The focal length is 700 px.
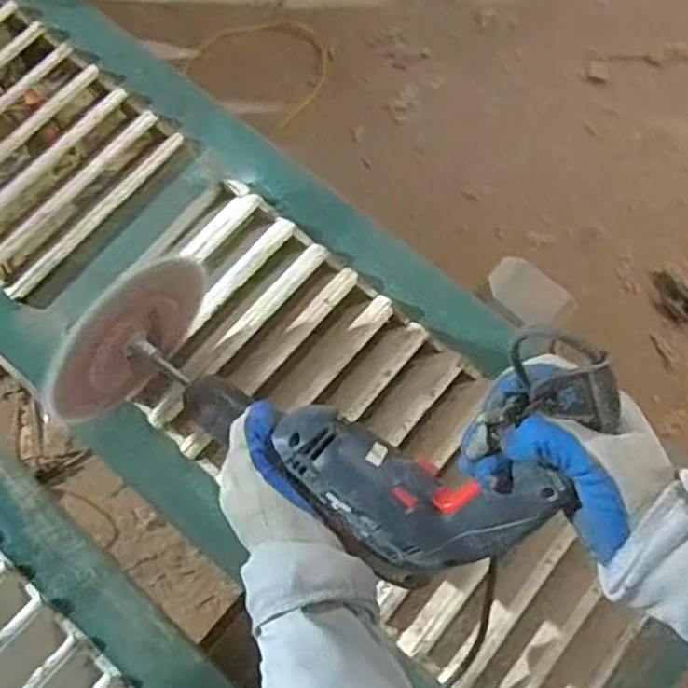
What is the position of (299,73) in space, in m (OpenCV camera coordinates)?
(-0.099, -0.602, 1.552)

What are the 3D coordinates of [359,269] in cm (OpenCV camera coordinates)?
(1.5, -7.0, 66.3)

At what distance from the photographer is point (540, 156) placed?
4.940ft

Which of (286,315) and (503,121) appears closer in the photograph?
(286,315)

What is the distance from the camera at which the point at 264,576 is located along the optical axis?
436 millimetres

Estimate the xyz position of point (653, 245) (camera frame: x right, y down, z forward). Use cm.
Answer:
(63.9, -20.3, 143.9)

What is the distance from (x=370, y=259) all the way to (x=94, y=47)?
1.192 ft

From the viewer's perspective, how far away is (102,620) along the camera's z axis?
22.52 inches

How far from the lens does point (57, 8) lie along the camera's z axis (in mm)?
729

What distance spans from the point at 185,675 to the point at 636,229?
125.8 cm

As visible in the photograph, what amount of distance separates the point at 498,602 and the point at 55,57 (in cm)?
67.4

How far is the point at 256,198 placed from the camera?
0.67 metres

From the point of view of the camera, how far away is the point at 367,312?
0.64 meters

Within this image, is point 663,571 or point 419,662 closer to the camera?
point 663,571

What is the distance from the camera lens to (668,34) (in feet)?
5.26

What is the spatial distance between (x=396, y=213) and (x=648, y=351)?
575 mm

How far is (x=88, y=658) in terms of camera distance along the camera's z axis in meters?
0.56

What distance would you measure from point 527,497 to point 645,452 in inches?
2.86

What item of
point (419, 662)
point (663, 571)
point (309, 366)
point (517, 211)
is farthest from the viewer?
point (517, 211)

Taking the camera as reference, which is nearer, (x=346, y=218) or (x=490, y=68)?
(x=346, y=218)

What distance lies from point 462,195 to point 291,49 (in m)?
0.52

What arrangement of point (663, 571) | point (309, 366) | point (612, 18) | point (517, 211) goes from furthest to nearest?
point (612, 18) > point (517, 211) > point (309, 366) > point (663, 571)

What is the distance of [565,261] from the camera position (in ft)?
4.65
